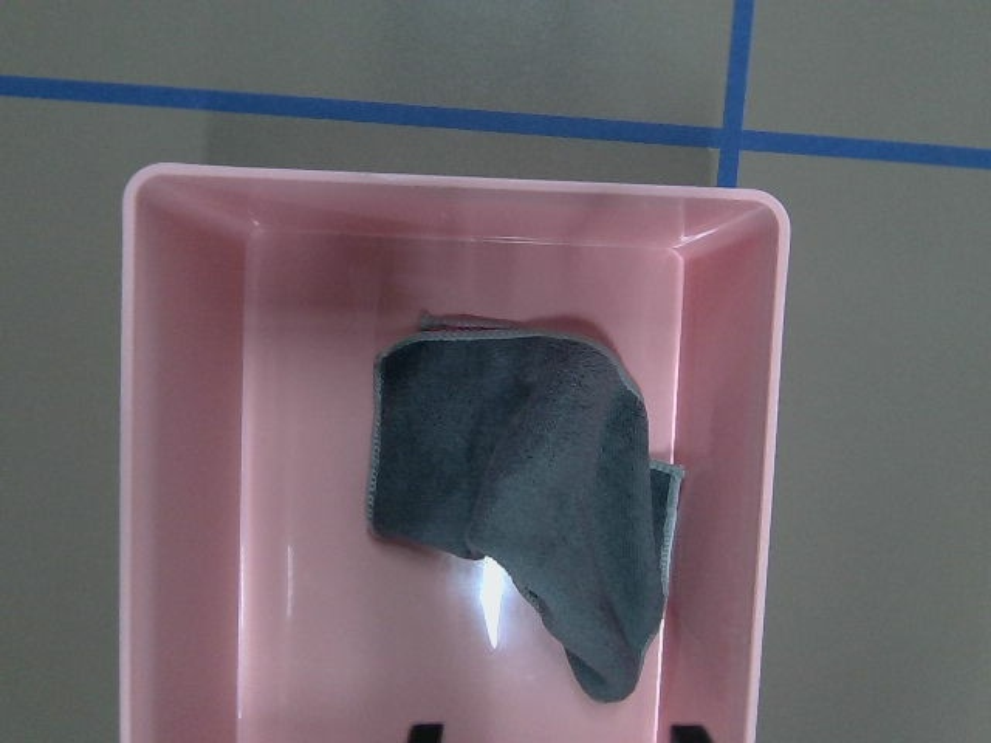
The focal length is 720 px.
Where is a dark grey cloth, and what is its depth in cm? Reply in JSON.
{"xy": [511, 457], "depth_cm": 33.0}
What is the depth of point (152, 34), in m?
0.359
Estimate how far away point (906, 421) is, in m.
0.376
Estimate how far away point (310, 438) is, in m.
0.371
